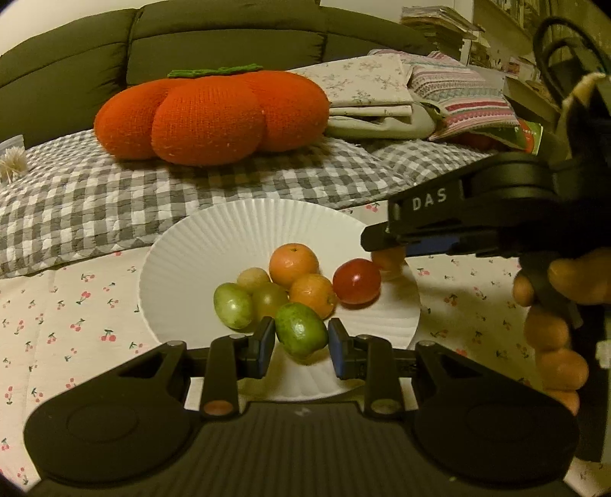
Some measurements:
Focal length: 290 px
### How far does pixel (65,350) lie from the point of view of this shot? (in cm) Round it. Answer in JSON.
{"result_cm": 16}

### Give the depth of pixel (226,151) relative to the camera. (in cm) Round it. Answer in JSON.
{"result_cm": 28}

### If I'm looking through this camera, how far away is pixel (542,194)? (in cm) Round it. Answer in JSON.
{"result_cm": 7}

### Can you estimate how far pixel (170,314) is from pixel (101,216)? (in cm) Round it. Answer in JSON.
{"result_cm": 17}

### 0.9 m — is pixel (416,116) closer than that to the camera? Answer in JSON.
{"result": true}

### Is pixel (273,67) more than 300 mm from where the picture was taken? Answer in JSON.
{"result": true}

